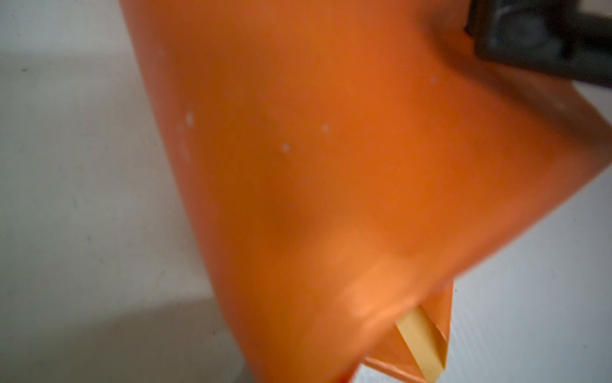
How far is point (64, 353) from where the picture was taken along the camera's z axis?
73 millimetres

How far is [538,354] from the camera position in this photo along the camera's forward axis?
0.13 metres

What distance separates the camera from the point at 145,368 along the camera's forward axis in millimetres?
79

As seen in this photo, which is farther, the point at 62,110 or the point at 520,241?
the point at 520,241

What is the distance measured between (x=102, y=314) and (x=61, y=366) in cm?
1.6

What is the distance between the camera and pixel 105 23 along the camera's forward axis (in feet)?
0.36

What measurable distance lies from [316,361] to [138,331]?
6.9 centimetres

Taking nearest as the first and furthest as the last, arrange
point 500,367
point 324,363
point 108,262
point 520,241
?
point 324,363, point 108,262, point 500,367, point 520,241

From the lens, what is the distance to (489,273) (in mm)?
136

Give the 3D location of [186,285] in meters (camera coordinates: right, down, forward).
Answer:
(-0.050, 0.037, 0.089)

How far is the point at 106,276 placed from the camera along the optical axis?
8.2 centimetres

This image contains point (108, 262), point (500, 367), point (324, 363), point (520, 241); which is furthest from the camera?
point (520, 241)

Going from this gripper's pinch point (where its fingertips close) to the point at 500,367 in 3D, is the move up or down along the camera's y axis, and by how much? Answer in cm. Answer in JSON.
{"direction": "down", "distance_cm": 4.1}

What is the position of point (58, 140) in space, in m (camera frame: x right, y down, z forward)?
(-0.103, -0.020, 0.089)

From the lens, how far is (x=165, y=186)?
3.80 inches

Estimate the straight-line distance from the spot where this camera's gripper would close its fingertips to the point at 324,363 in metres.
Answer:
0.03

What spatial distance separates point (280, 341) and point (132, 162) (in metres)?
0.09

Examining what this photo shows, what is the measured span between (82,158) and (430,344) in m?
0.18

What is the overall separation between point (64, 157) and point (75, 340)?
66mm

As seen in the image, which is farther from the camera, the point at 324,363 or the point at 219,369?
the point at 219,369

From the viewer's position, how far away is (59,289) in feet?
0.25

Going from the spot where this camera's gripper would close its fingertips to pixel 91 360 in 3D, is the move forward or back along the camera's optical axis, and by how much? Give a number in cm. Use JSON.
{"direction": "back", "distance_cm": 1.9}

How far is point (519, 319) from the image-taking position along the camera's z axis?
13.2cm

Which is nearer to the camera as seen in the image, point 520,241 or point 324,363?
point 324,363

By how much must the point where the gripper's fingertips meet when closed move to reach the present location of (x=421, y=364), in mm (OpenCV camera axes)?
(59, 30, 13)

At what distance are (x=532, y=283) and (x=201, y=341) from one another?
20.6 centimetres

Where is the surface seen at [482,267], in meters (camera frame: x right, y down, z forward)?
(0.113, 0.045, 0.136)
